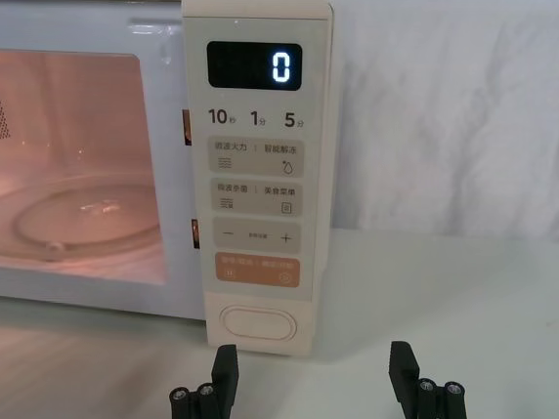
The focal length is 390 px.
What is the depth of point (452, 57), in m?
0.501
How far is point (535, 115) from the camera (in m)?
0.516
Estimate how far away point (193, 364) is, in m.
0.299
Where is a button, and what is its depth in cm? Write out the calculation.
Location: (255, 322)
Opposite edges: (220, 319), (296, 327)
Apparent size = sqrt((296 - 220)**2 + (327 - 319)**2) = 76 px
Physical size ~ 5.8 cm
Distance = focal length * physical size / apparent size = 390 * 5.8 / 76 = 29.8 cm
